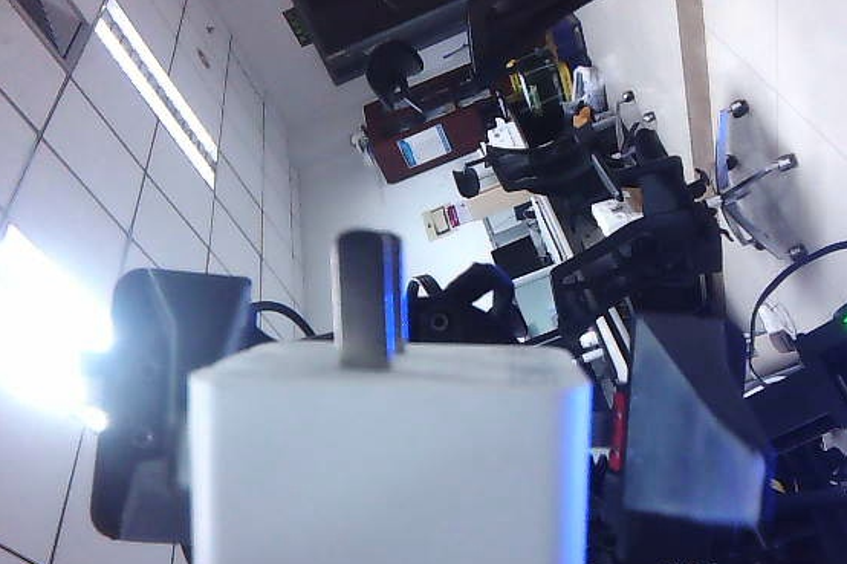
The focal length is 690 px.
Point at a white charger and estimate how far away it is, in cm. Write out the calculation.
Location: (386, 521)
Edges: (190, 466), (586, 466)
Span in pixels = 586 - 190 = 396 px
True span ≈ 4.7 cm
Distance from the camera = focal length · true span / span in pixels = 690 · 4.7 / 396 = 8.2 cm
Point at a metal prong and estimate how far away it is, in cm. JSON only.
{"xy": [369, 300], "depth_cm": 8.6}
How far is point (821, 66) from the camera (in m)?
2.025
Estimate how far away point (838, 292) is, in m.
2.427
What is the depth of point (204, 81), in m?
4.921
